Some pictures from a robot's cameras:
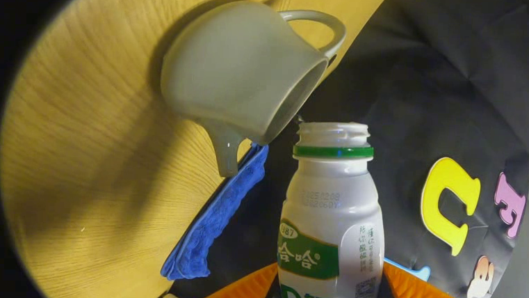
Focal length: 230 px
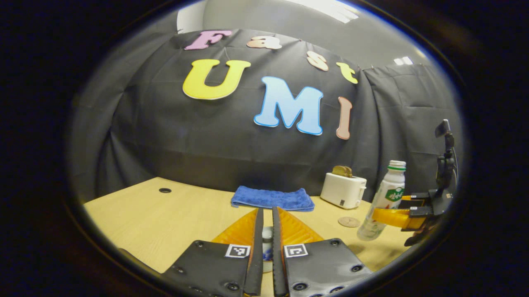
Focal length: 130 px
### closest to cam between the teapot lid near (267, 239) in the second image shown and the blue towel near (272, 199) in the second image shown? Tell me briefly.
Looks like the teapot lid.

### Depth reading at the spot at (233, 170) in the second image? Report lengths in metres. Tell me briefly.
I'd estimate 0.652 meters.

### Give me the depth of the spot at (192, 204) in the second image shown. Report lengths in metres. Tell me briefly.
Maybe 0.441 meters.

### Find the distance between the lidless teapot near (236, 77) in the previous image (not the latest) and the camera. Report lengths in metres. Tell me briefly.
0.085 meters.

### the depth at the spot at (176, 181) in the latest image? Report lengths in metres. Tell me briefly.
0.622 meters.

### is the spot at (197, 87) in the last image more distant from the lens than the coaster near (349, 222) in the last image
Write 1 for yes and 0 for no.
1

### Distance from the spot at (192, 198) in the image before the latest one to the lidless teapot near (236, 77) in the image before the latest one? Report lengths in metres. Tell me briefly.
About 0.263 meters, straight-line.

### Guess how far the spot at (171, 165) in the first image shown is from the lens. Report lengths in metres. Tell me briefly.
About 0.196 meters from the camera.

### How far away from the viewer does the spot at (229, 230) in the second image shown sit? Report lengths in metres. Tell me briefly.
Looks like 0.083 meters.

